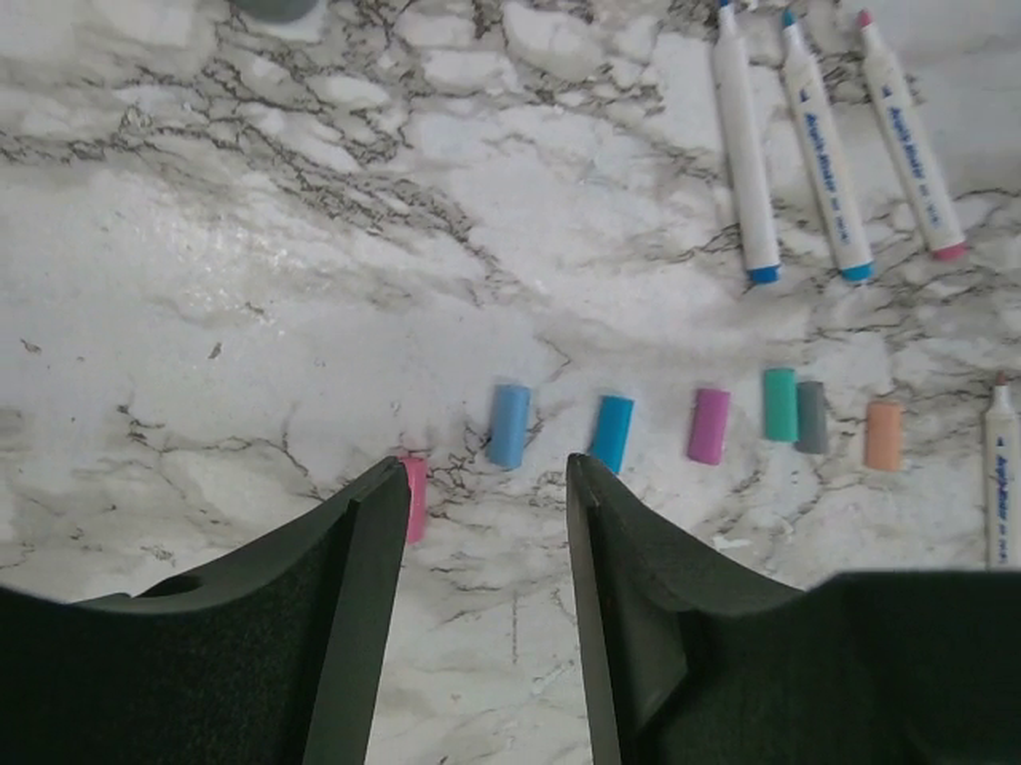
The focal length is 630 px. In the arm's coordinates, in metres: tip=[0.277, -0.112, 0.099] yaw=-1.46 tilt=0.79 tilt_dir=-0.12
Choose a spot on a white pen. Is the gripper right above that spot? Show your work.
White pen: pixel (809, 104)
Spot straight below the gripper: (441, 414)
Error right in the picture ~ 0.147 m
Error up in the picture ~ 0.120 m
Picture right, in the arm's axes = (cos(yaw), sin(yaw)) = (cos(-1.46), sin(-1.46)) = (0.111, -0.994)
Picture up, in the arm's axes = (-sin(yaw), cos(yaw)) = (0.994, 0.111)
Move = error right * picture right + error up * picture up = 0.147 * (0.111, -0.994) + 0.120 * (0.994, 0.111) = (0.136, -0.133) m
Goal = tip + move = (0.277, -0.112) + (0.136, -0.133) = (0.413, -0.245) m
Length of the move = sqrt(0.136**2 + (-0.133)**2) = 0.190 m
Lined up (within 0.02 m)? 0.190 >= 0.02, so no
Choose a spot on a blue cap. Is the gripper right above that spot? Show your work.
Blue cap: pixel (508, 431)
Spot straight below the gripper: (441, 414)
Error right in the picture ~ 0.023 m
Error up in the picture ~ -0.007 m
Picture right, in the arm's axes = (cos(yaw), sin(yaw)) = (cos(-1.46), sin(-1.46)) = (0.111, -0.994)
Picture up, in the arm's axes = (-sin(yaw), cos(yaw)) = (0.994, 0.111)
Move = error right * picture right + error up * picture up = 0.023 * (0.111, -0.994) + (-0.007) * (0.994, 0.111) = (-0.004, -0.024) m
Goal = tip + move = (0.277, -0.112) + (-0.004, -0.024) = (0.273, -0.136) m
Length of the move = sqrt((-0.004)**2 + (-0.024)**2) = 0.024 m
Lined up (within 0.02 m)? 0.024 >= 0.02, so no
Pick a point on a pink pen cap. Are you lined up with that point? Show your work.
Pink pen cap: pixel (710, 399)
Spot straight below the gripper: (441, 414)
Error right in the picture ~ 0.110 m
Error up in the picture ~ 0.002 m
Picture right, in the arm's axes = (cos(yaw), sin(yaw)) = (cos(-1.46), sin(-1.46)) = (0.111, -0.994)
Picture up, in the arm's axes = (-sin(yaw), cos(yaw)) = (0.994, 0.111)
Move = error right * picture right + error up * picture up = 0.110 * (0.111, -0.994) + 0.002 * (0.994, 0.111) = (0.014, -0.109) m
Goal = tip + move = (0.277, -0.112) + (0.014, -0.109) = (0.291, -0.221) m
Length of the move = sqrt(0.014**2 + (-0.109)**2) = 0.110 m
Lined up (within 0.02 m)? 0.110 >= 0.02, so no
